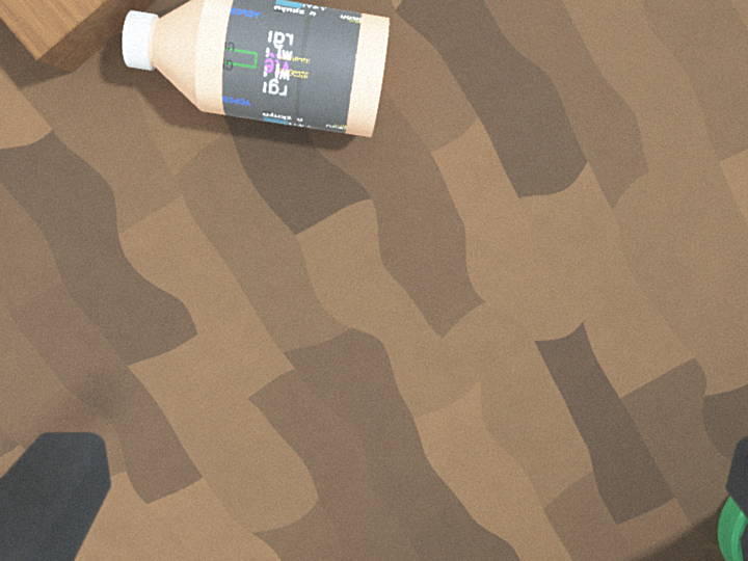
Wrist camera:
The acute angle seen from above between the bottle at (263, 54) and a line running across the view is 8°.
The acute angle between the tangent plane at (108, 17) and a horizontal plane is 90°.
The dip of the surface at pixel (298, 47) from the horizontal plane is 10°.
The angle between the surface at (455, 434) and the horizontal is 0°.
